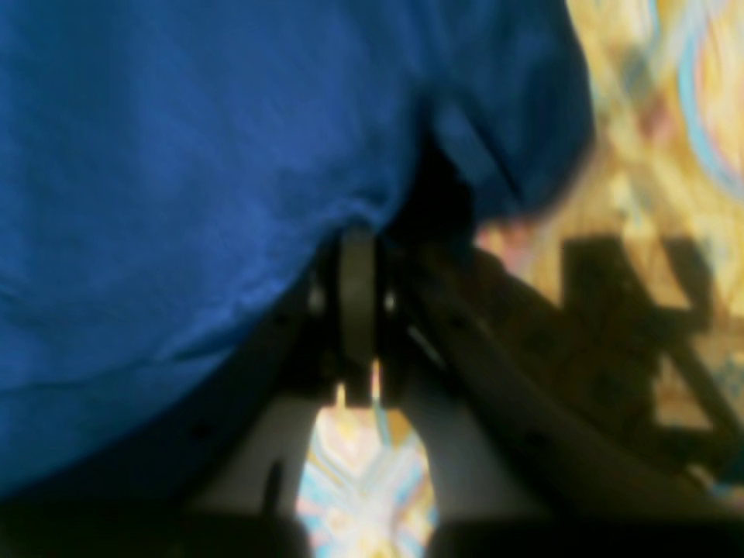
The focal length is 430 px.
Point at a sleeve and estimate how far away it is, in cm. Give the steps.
Pixel: (511, 118)
Endpoints: (434, 111), (591, 106)
Size in the image = sqrt((591 - 434)^2 + (111 - 106)^2) = 157 px
Actual size ≈ 5.4 cm
Distance from the camera = focal length * actual size / size in the image = 430 * 5.4 / 157 = 14.8 cm
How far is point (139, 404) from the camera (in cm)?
18.9
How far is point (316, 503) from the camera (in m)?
0.19
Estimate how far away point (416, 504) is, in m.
0.18
